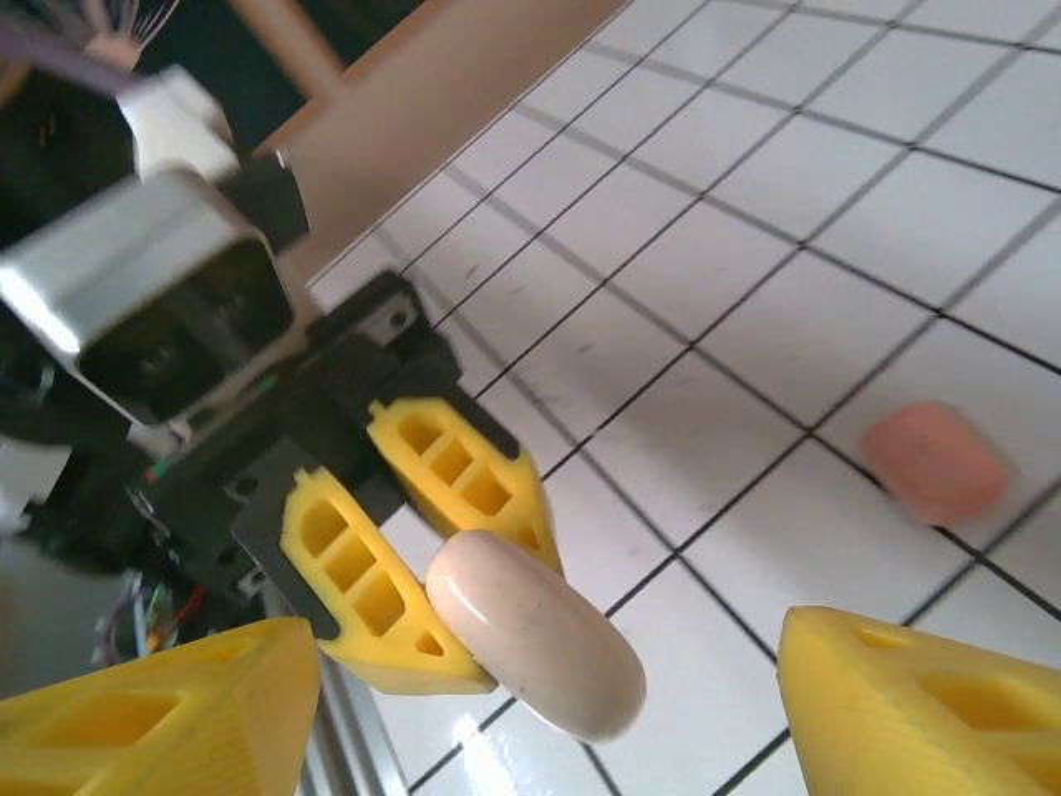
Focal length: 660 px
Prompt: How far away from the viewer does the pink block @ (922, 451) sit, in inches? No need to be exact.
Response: 12 inches

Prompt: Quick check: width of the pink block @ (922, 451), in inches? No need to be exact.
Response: 2 inches

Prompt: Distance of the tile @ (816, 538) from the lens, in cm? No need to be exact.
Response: 33 centimetres

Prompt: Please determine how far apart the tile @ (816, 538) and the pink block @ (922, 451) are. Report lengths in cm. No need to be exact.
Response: 7 centimetres

